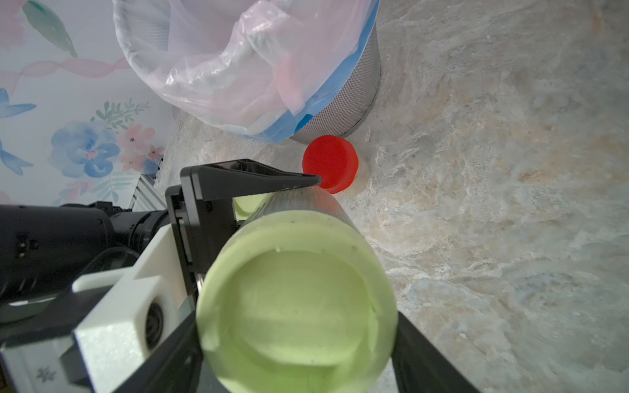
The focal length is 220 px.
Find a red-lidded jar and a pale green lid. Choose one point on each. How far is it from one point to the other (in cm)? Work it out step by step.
Red-lidded jar: pixel (330, 163), depth ≈ 28.0 cm
Pale green lid: pixel (296, 306), depth ≈ 8.8 cm
Difference across the image ≈ 8.9 cm
Depth difference = 28.0 − 8.8 = 19.2 cm
Straight-line distance = √(difference across the image² + depth difference²) = √(8.9² + 19.2²) = 21.2 cm
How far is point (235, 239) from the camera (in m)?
0.079
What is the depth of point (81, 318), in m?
0.084
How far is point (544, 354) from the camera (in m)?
0.276
